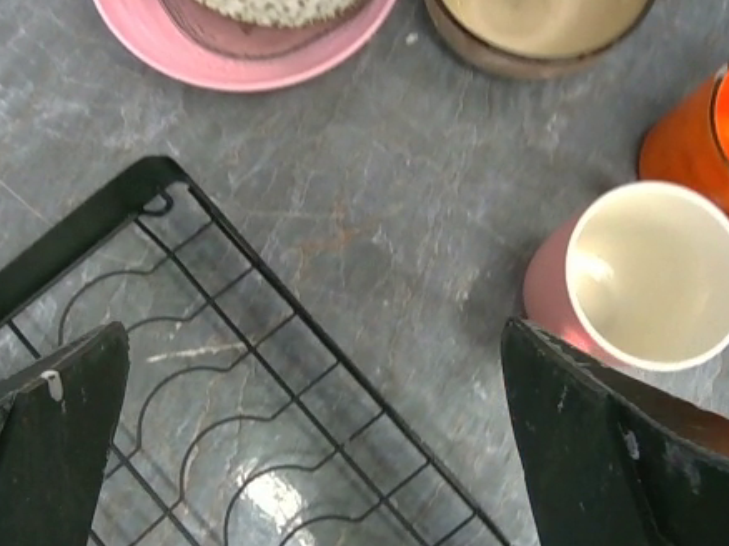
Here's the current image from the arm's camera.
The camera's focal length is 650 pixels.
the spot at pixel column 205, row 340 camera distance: 37.6 centimeters
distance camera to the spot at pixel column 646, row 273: 36.3 centimeters
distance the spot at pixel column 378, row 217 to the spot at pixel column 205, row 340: 12.6 centimeters
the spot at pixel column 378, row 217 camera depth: 39.3 centimeters
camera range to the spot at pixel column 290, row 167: 39.5 centimeters
